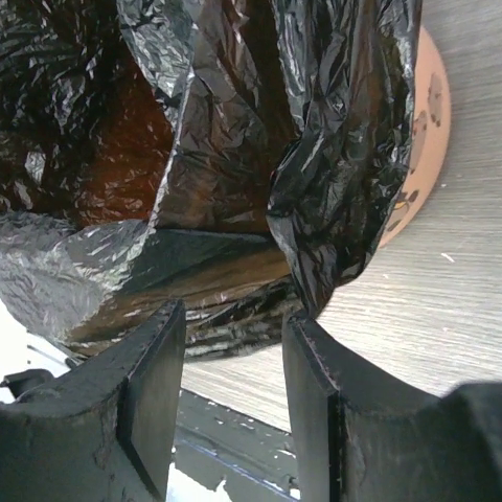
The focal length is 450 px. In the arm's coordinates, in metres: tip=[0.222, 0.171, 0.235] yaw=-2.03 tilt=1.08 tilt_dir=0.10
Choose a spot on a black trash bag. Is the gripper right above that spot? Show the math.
Black trash bag: at (134, 107)
Spot straight below the gripper: (466, 274)
Offset right in the picture ≈ -0.177 m
Offset up in the picture ≈ 0.120 m
Picture right, in the arm's axes = (cos(yaw), sin(yaw)) = (cos(-2.03), sin(-2.03)) = (-0.443, -0.896)
Picture up, in the arm's axes = (-sin(yaw), cos(yaw)) = (0.896, -0.443)
Move = offset right * picture right + offset up * picture up = -0.177 * (-0.443, -0.896) + 0.120 * (0.896, -0.443) = (0.186, 0.105) m
Target = tip + move = (0.222, 0.171) + (0.186, 0.105) = (0.408, 0.276) m
Length of the move = sqrt(0.186^2 + 0.105^2) = 0.214 m
Lined up (within 0.02 m)? 0.214 >= 0.02, so no
